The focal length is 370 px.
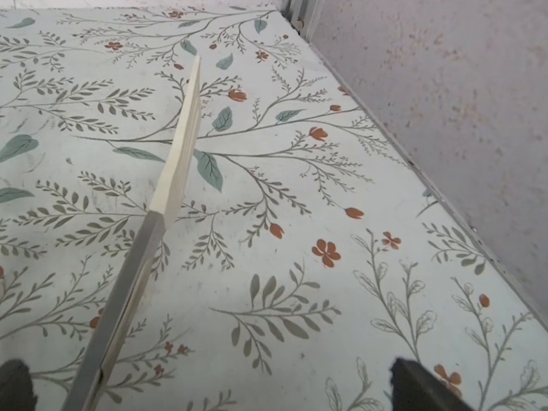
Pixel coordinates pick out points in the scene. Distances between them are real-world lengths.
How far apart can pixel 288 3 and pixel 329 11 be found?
0.180 feet

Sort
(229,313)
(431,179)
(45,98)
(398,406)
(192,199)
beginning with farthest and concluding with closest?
(431,179) > (45,98) > (192,199) > (229,313) > (398,406)

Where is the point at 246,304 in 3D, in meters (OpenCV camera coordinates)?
(-0.016, 0.048, 0.200)

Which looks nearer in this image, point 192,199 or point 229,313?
point 229,313

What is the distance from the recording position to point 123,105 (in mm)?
274

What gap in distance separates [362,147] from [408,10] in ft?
0.511

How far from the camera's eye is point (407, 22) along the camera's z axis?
37.0cm

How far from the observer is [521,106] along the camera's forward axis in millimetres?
298

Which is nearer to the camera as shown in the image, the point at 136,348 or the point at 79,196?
the point at 136,348

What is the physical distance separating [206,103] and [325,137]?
0.100 meters

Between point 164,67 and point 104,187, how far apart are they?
0.479 feet

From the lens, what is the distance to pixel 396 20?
15.01 inches

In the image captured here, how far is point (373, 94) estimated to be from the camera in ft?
1.395

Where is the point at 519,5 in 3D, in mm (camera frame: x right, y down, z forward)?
(171, -134, 285)

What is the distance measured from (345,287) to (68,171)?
181mm

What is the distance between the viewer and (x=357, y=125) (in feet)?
1.062

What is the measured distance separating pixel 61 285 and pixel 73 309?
0.014 metres

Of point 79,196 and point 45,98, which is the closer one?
point 79,196

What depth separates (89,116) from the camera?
0.257 metres

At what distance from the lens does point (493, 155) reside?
12.73 inches

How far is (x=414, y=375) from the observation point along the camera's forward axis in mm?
98

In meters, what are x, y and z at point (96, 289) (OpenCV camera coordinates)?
(-0.091, 0.040, 0.183)

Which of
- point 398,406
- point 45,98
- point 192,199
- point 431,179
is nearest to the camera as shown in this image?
point 398,406
